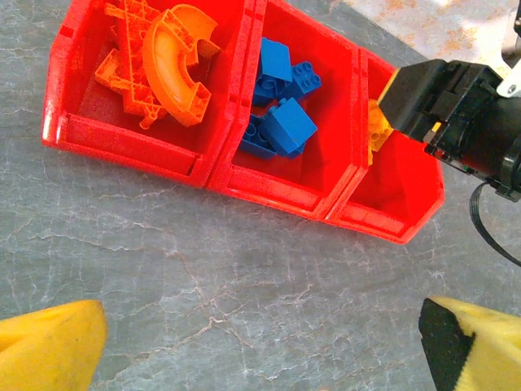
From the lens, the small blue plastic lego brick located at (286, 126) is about 28.5 cm away.
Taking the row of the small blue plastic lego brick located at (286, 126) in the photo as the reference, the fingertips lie below it.
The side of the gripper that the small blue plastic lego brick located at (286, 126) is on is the right.
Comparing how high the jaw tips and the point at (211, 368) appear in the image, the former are higher.
